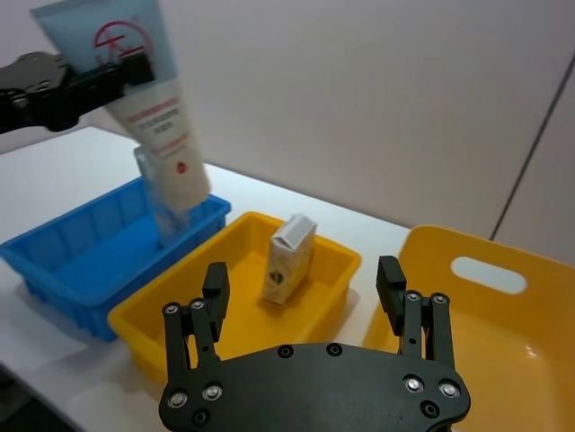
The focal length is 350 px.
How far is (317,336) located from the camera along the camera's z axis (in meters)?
0.398

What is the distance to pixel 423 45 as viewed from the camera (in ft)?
1.574

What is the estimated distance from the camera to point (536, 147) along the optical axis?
47.6 cm

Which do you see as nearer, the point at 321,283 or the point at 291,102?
the point at 321,283

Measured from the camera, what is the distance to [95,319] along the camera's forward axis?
1.226ft

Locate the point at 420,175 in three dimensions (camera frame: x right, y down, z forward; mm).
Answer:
(216, -65, 576)

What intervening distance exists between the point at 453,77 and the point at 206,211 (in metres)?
0.403

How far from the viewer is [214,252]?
45.6 cm

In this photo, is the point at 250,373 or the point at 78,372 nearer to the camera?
the point at 250,373

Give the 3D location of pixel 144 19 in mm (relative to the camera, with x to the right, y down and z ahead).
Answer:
(-111, -151, 268)

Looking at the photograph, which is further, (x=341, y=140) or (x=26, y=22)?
(x=26, y=22)

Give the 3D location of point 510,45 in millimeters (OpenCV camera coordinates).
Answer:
(275, -211, 432)

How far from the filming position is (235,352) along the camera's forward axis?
1.303ft

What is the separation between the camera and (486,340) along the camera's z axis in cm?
43.3

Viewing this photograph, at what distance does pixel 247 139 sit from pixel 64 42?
1.514 ft

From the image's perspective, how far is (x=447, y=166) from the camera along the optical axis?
54.7 centimetres

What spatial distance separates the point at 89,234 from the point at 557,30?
2.170 ft

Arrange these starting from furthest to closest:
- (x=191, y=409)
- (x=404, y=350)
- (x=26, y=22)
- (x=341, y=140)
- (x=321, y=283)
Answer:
(x=26, y=22), (x=341, y=140), (x=321, y=283), (x=404, y=350), (x=191, y=409)

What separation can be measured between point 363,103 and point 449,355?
19.41 inches

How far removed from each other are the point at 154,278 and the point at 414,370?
1.110ft

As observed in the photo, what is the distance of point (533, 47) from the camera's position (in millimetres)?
423

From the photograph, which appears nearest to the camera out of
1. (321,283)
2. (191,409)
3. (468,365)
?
(191,409)

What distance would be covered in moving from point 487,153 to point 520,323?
0.779 ft
